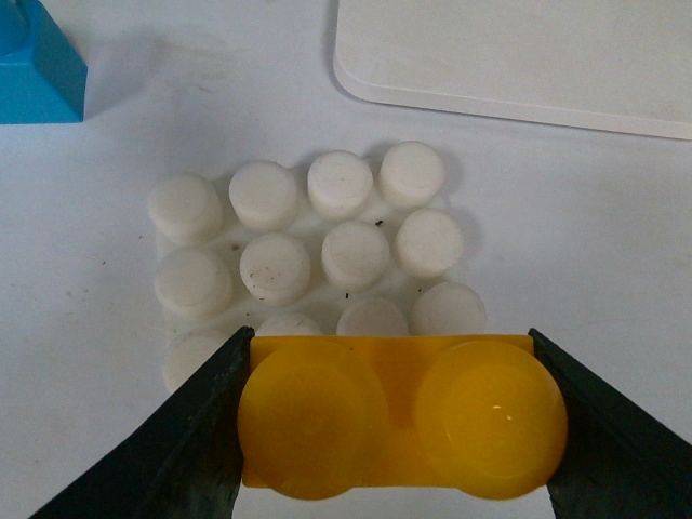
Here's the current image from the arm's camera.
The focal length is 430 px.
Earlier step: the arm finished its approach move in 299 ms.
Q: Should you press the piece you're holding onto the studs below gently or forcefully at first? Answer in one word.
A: Gently
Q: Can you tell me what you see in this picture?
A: My dark gripper fingers are holding an orange-yellow two-stud brick above a white studded plate on a pale surface, with parts of a blue object and a flat whitish object at the top.
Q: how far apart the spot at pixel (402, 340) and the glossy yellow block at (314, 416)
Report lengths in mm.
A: 27 millimeters
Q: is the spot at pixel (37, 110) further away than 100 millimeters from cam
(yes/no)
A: Yes
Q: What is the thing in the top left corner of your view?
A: It is a blue block-like object, only partly in view.
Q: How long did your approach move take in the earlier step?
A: The approach move took 299 ms.
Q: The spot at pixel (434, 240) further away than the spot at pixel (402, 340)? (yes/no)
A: Yes
